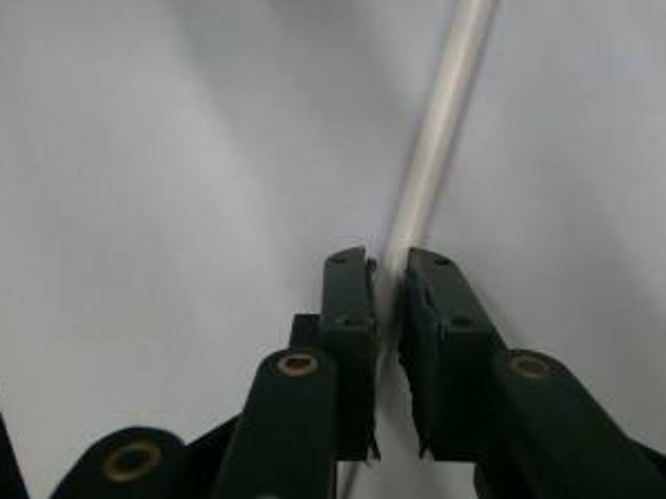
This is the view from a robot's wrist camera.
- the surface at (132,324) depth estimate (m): 0.117
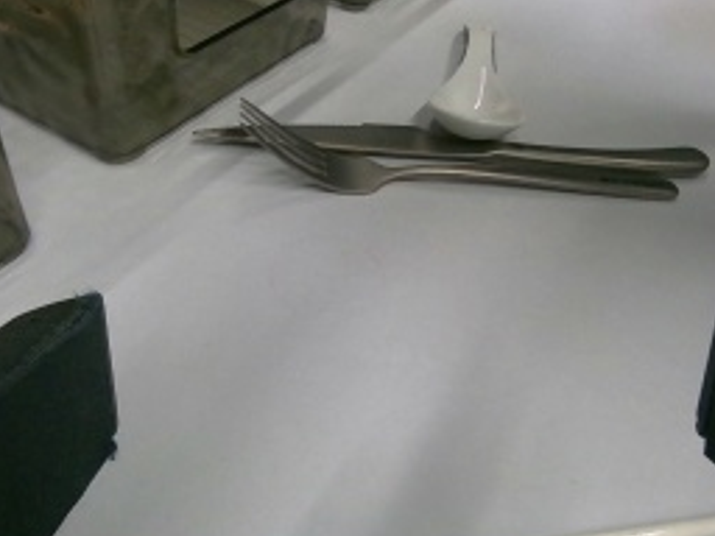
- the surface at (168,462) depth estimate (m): 0.157
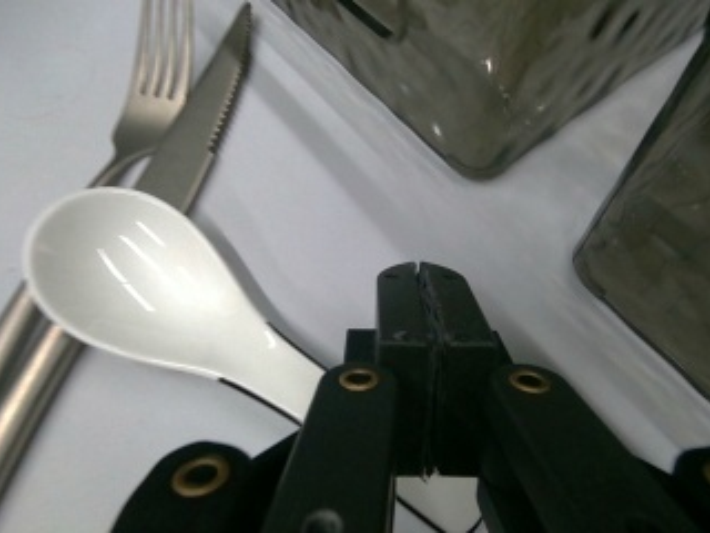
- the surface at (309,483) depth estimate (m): 0.050
